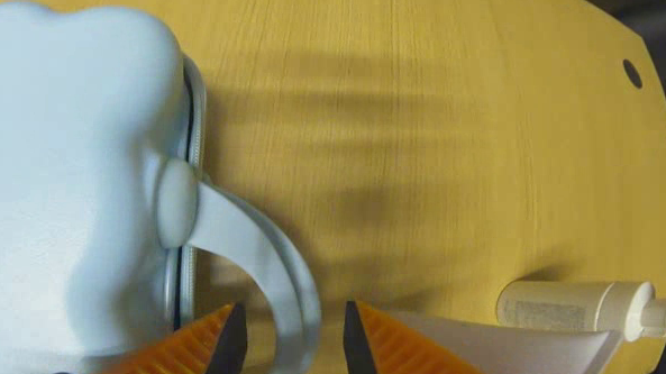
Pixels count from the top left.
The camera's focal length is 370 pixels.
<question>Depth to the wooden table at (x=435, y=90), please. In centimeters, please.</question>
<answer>About 27.2 centimeters.</answer>
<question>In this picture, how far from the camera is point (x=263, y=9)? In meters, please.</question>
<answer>About 0.253 meters.</answer>
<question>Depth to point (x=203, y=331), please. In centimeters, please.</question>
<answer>About 10.9 centimeters.</answer>
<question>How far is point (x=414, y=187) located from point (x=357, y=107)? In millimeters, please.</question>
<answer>About 77 millimeters.</answer>
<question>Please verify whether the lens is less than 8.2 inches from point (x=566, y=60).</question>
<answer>No.</answer>
